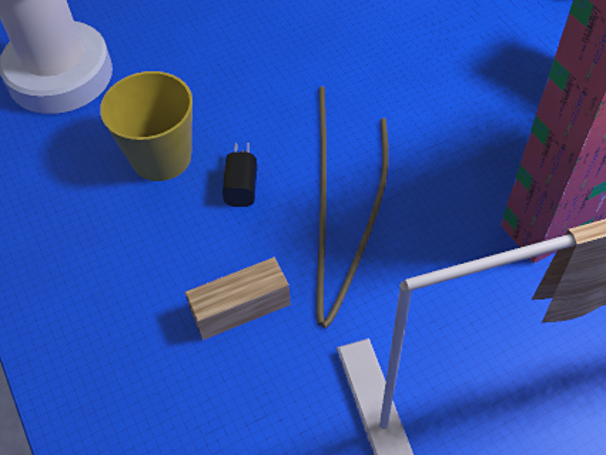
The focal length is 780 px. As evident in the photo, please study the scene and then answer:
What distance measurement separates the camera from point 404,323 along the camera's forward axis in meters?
0.480

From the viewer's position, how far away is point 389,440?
0.627 meters

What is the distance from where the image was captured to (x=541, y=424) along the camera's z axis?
64.3 cm

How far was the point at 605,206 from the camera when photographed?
0.714 metres

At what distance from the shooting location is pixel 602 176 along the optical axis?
0.657m

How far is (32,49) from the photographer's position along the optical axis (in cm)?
81.3

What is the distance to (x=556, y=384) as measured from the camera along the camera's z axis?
66.3 centimetres

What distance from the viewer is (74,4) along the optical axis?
96.3 cm

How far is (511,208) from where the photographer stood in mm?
728
